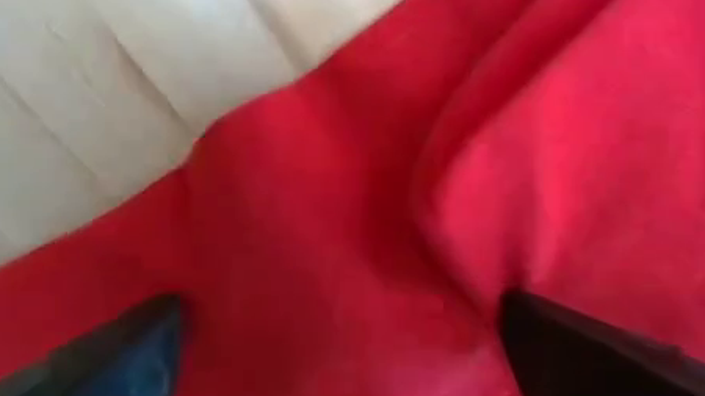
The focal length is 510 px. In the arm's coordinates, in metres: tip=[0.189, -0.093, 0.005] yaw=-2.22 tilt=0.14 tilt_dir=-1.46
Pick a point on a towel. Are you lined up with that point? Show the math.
Towel: pixel (325, 179)
Where the gripper would land: (345, 311)
Gap right in the image ≈ -0.003 m
Gap up in the image ≈ 0.028 m
Image right, in the arm's axes = (cos(yaw), sin(yaw)) = (cos(-2.22), sin(-2.22)) = (-0.605, -0.797)
Image up, in the arm's axes = (-sin(yaw), cos(yaw)) = (0.797, -0.605)
Move = gap right · image right + gap up · image up = -0.003 · (-0.605, -0.797) + 0.028 · (0.797, -0.605) = (0.024, -0.015) m
New position = tip + move = (0.189, -0.093) + (0.024, -0.015) = (0.213, -0.108) m
Distance to move = √(0.024² + (-0.015)²) = 0.028 m
Lined up (within 0.02 m)? 0.028 ≥ 0.02, so no
